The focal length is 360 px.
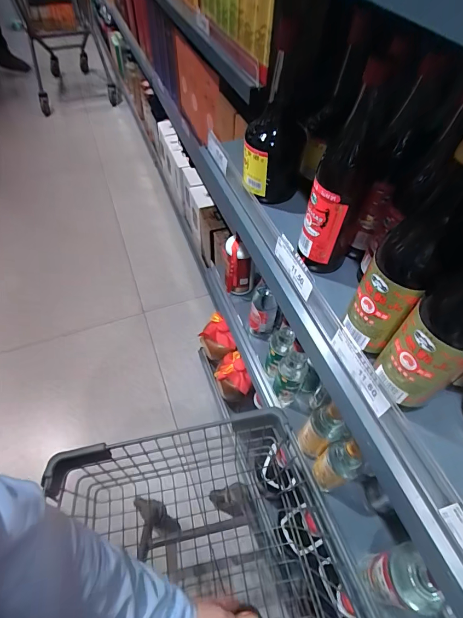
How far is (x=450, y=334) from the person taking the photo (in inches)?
11.85

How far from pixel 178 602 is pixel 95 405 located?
3.257ft

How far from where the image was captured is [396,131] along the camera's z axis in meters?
0.398

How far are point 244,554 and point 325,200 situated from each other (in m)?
1.026

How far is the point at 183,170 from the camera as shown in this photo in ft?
4.828

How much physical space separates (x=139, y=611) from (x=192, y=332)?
1071mm

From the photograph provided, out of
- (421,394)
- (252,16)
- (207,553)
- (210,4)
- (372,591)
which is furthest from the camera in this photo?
(207,553)

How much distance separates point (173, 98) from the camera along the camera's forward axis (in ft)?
4.527

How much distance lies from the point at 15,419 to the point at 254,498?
896 millimetres

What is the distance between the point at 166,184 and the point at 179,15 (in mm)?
855

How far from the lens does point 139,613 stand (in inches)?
14.43

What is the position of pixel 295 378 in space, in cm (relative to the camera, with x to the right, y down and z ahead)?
(11.9, 12.8, 66.3)

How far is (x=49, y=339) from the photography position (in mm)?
1457

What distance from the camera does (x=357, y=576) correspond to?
590 millimetres

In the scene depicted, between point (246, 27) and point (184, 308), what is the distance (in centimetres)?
102.7

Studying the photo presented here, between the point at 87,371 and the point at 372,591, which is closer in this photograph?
the point at 372,591

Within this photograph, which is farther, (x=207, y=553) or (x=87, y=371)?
(x=87, y=371)

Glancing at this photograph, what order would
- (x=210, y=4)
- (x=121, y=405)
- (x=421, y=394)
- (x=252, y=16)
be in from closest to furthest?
(x=421, y=394)
(x=252, y=16)
(x=210, y=4)
(x=121, y=405)

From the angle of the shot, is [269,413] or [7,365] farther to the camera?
[7,365]

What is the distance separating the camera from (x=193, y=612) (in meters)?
0.410

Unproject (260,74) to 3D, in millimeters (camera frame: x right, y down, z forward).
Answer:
(55, -443, 679)

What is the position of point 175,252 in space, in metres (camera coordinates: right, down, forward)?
(-0.271, -0.274, 1.733)

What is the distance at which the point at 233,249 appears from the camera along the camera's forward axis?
2.681 feet
